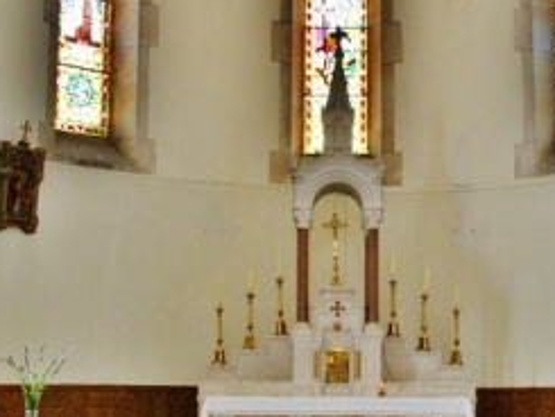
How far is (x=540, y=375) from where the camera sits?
12509 mm

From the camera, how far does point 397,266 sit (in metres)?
13.3

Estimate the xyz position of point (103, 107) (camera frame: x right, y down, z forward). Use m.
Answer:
(-1.69, -0.98, 13.07)

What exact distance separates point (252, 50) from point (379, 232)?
7.74 feet

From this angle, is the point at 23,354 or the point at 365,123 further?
the point at 365,123

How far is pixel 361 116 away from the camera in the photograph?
13869mm

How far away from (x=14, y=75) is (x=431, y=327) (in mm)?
4681

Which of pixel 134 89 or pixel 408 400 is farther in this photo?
pixel 134 89

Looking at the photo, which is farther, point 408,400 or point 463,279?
point 463,279

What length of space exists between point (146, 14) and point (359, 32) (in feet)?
7.58

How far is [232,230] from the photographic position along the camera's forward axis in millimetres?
13316

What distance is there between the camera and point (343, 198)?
1334cm

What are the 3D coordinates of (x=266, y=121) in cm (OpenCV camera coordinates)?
(-11, -90, 1367)

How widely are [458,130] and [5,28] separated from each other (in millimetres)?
4556

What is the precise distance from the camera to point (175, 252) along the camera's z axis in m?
13.0

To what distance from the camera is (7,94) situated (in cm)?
1187

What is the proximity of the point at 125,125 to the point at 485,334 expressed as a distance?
407cm

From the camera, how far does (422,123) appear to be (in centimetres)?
1358

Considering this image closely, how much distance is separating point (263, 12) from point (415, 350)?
3872 mm

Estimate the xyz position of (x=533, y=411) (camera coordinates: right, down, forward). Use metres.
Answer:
(2.43, 1.93, 12.39)

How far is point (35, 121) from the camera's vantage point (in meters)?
12.2
